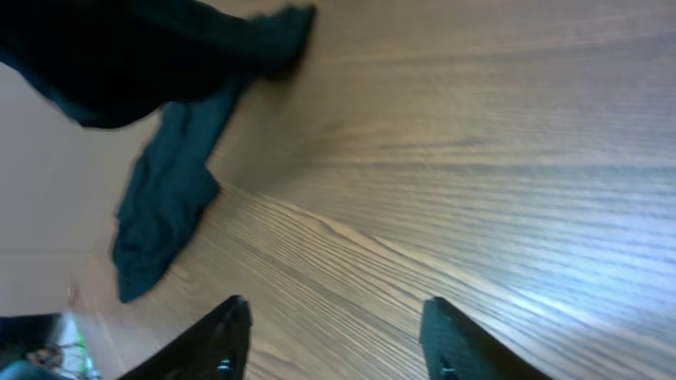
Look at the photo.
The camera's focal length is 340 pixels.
> Judge whether pixel (252, 182) lies more than 300 millimetres away from the camera. Reply YES or NO.
YES.
> What distance is pixel (335, 306) from the camera at? Reply in plain English.
The z-distance from the camera to pixel (335, 306) is 366 millimetres.
> For this image, determine the depth of pixel (484, 191). Reply in plain English.
The estimated depth of pixel (484, 191) from the camera is 306 millimetres.
